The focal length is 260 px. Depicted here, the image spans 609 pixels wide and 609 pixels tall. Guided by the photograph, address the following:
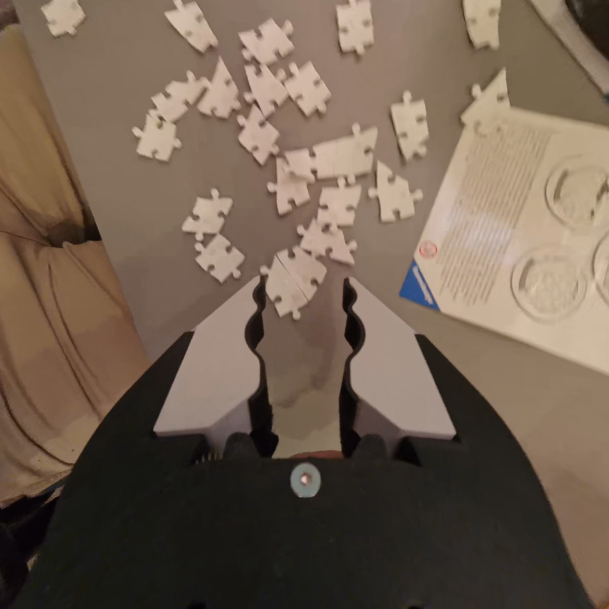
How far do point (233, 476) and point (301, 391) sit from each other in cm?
13.9

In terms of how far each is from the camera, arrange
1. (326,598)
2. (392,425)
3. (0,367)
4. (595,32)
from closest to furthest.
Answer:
(326,598), (392,425), (595,32), (0,367)

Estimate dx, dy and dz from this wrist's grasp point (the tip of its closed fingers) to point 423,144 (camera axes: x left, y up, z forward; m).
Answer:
(-0.084, 0.099, 0.029)

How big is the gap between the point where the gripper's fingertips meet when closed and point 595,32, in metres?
0.235

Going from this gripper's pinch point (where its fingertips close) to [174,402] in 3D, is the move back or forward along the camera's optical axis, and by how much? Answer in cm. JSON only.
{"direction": "back", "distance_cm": 8.5}

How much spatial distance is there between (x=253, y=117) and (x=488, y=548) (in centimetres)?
24.2

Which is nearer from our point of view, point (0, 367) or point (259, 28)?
point (259, 28)

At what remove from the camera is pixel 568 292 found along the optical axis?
6.71 inches

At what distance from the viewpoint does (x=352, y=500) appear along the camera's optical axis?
47 mm

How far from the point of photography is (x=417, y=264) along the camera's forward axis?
0.593 feet

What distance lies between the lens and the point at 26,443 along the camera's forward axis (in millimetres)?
235

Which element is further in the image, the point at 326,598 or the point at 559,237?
the point at 559,237

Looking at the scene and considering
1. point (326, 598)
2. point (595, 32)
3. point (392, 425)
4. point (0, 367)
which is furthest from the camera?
point (0, 367)

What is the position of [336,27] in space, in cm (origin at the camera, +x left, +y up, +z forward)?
(-2.4, 20.5, 18.9)

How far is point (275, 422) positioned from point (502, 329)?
0.561 feet

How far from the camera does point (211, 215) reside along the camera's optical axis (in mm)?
192

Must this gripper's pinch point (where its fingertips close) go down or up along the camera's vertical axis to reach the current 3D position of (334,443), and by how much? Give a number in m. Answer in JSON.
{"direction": "down", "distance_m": 0.114}

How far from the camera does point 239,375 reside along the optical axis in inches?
3.00

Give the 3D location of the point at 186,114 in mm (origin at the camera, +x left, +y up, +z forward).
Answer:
(91, 146, 197)

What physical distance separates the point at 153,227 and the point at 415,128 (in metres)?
0.206

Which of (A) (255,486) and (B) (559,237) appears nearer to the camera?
(A) (255,486)

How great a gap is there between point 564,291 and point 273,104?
0.797 ft

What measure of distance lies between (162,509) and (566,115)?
0.291m

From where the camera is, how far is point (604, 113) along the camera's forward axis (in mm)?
171

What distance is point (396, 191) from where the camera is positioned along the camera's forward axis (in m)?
0.180

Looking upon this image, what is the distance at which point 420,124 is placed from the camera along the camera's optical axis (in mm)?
180

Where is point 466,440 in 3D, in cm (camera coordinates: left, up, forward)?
(-3.8, -3.2, 6.1)
